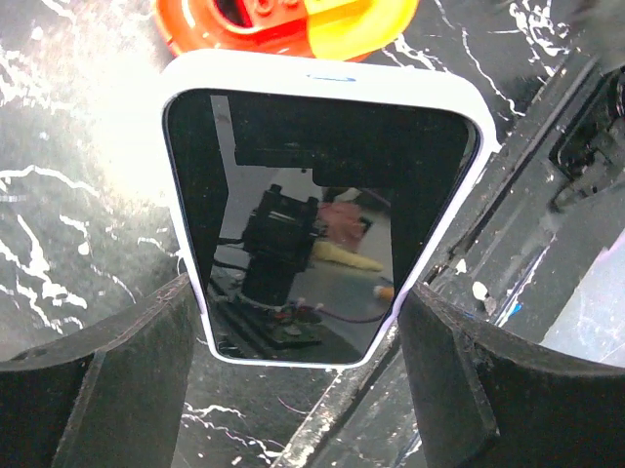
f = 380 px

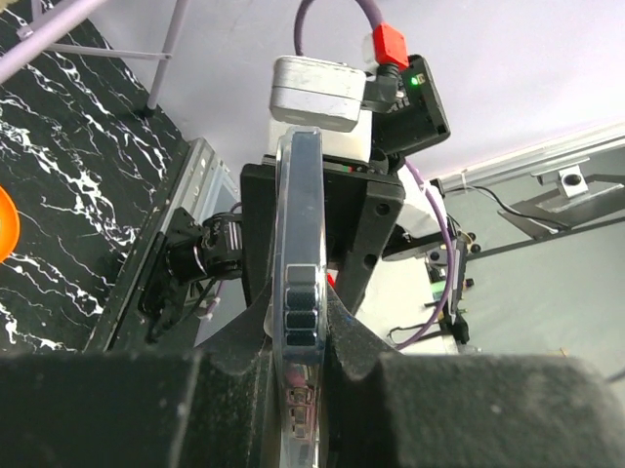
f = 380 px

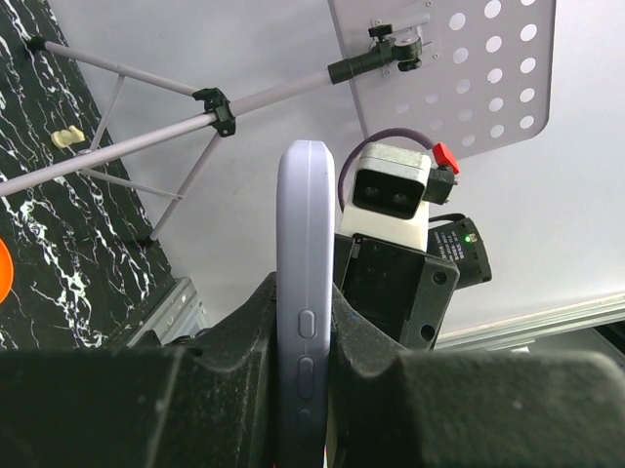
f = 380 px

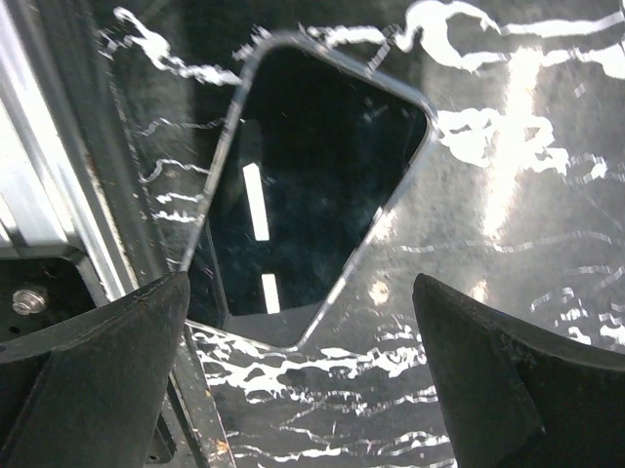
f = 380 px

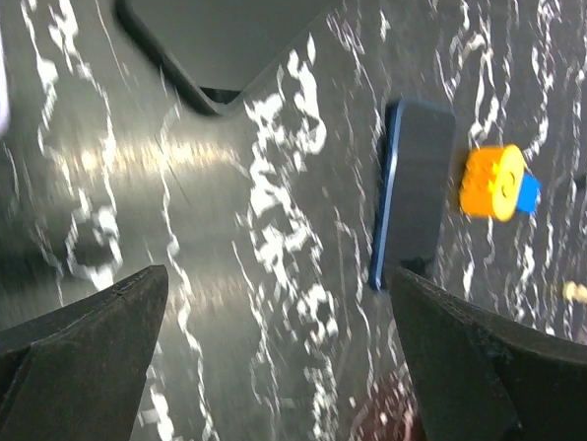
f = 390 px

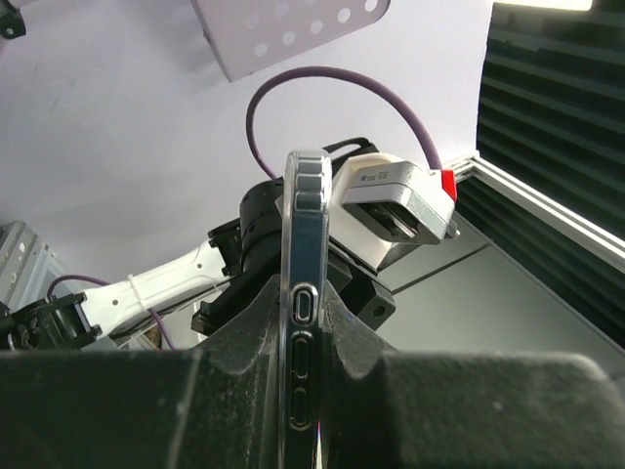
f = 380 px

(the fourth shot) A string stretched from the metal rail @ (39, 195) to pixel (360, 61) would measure 15.6 centimeters.
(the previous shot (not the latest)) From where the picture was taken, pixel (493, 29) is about 35.0 centimeters away.
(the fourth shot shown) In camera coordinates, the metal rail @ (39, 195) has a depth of 17.7 centimeters.
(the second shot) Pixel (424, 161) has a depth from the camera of 78.5 centimeters.
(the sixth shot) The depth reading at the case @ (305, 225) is 9.1 centimeters.
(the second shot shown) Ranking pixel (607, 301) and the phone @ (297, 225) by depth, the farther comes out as pixel (607, 301).
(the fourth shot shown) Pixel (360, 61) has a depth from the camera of 14.3 centimeters.
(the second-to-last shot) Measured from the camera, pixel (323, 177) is 25.7 centimeters away.
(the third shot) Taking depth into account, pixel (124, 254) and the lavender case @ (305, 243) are 64.4 centimeters apart.
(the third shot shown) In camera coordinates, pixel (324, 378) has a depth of 8.8 centimeters.
